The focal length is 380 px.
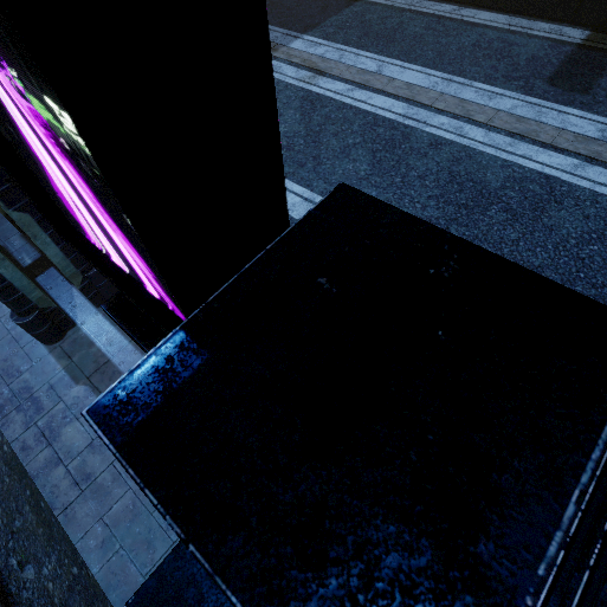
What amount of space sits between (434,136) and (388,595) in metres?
8.48

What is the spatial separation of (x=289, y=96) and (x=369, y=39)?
132 inches

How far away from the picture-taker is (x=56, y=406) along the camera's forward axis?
4.99 m

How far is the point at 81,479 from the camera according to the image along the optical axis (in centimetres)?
446

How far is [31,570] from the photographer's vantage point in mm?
4725

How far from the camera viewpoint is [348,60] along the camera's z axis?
9.82 m

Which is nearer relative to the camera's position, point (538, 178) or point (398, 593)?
point (398, 593)

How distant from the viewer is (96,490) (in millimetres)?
4392

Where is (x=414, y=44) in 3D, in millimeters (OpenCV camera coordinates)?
(2857, -6768, 10043)

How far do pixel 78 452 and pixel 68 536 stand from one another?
931mm

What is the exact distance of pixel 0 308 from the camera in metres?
5.95

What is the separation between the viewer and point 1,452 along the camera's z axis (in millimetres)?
5220

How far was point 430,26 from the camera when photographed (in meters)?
10.6

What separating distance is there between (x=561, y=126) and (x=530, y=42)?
3.53 metres

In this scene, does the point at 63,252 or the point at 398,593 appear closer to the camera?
the point at 398,593

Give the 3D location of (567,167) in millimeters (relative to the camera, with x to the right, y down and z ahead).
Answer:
(4703, -2452, 7107)

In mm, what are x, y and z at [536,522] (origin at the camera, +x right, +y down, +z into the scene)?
(459, 434, 785)

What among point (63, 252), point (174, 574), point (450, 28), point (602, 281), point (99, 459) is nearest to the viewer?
point (174, 574)

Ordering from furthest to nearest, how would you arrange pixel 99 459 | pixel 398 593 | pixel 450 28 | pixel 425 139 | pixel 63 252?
1. pixel 450 28
2. pixel 425 139
3. pixel 63 252
4. pixel 99 459
5. pixel 398 593

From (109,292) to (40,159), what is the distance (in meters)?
4.45

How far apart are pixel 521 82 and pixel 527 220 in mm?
4409

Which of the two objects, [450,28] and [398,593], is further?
[450,28]

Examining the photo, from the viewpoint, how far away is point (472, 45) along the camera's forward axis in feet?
32.2
